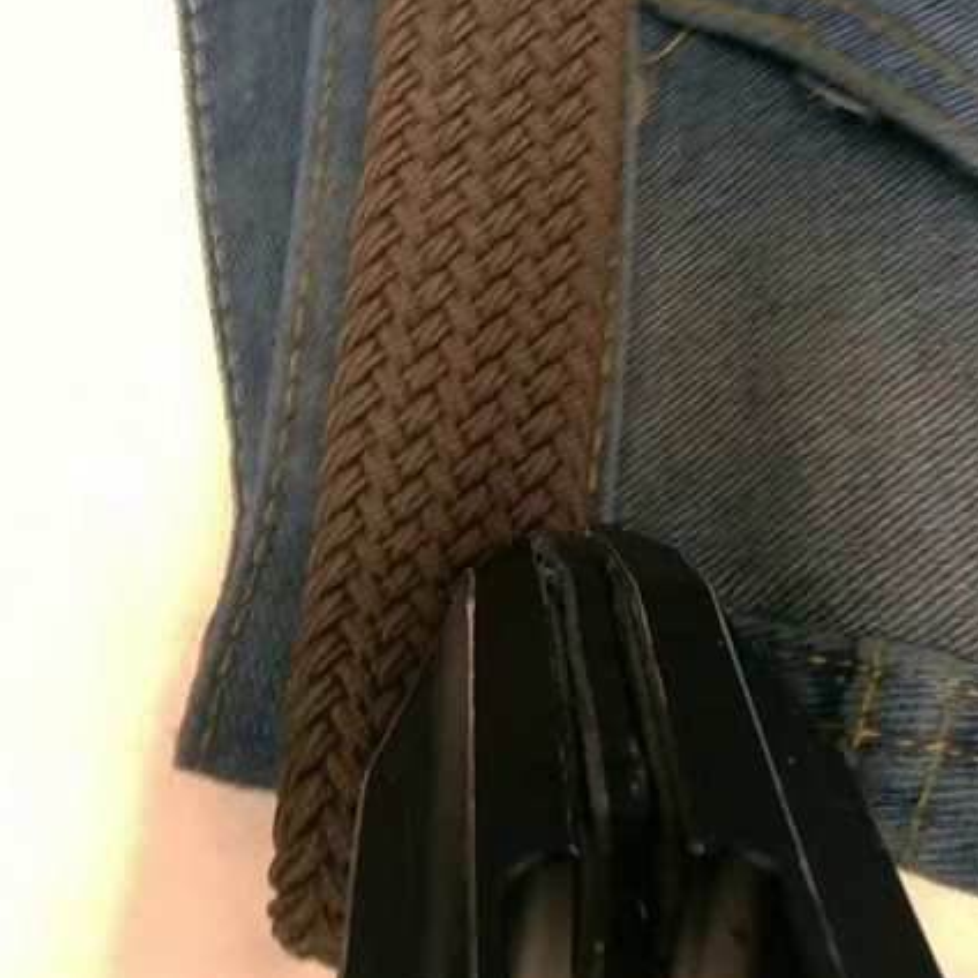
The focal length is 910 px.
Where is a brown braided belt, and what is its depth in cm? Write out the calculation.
Position in the image: (462, 418)
Endpoints: (325, 430), (592, 467)
Span in pixels = √((592 - 325)² + (467 - 430)²) = 270 px
True span ≈ 2.9 cm
Distance from the camera = focal length · true span / span in pixels = 910 · 2.9 / 270 = 9.8 cm
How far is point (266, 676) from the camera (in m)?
0.102
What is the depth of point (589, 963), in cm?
5.9
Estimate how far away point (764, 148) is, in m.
0.106
